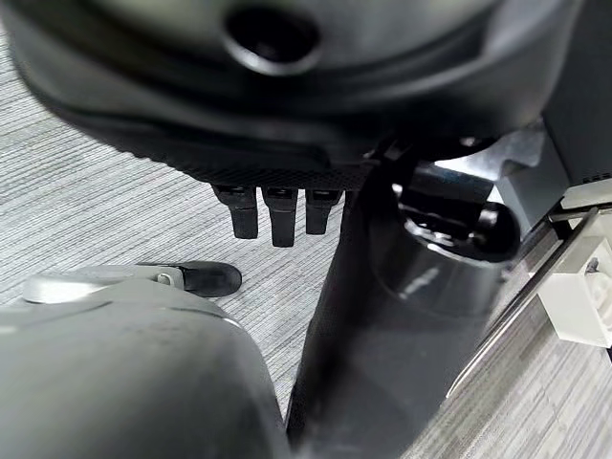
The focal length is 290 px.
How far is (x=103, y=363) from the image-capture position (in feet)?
0.435

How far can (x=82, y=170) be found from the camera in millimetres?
526

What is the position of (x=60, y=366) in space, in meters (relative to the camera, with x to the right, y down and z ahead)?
(-0.116, 0.056, 0.129)

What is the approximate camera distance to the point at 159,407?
11.6 cm

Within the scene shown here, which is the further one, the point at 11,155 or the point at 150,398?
the point at 11,155

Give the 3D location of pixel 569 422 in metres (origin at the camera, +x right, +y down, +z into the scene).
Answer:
(0.858, 0.623, 0.986)

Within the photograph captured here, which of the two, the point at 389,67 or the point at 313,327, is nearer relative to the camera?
the point at 389,67

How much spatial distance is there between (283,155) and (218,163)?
1.7 cm

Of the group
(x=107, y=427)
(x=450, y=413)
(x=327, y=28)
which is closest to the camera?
(x=327, y=28)

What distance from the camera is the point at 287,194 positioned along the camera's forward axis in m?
0.124

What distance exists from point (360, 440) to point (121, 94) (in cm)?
9.6

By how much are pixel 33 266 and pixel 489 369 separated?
1080 millimetres

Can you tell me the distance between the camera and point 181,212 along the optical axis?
1.895ft

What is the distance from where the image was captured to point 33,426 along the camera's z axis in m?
0.100

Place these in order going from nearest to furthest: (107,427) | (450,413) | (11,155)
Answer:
(107,427) → (11,155) → (450,413)

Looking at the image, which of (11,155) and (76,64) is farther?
(11,155)

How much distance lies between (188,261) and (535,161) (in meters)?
0.606

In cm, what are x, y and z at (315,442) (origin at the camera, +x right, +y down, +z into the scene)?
(-0.1, 6.2, 8.9)

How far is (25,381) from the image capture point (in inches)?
4.69

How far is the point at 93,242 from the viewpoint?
1.735ft

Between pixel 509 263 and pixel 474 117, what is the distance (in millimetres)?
28

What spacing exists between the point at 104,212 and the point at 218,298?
261mm

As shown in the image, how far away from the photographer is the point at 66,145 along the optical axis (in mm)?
519
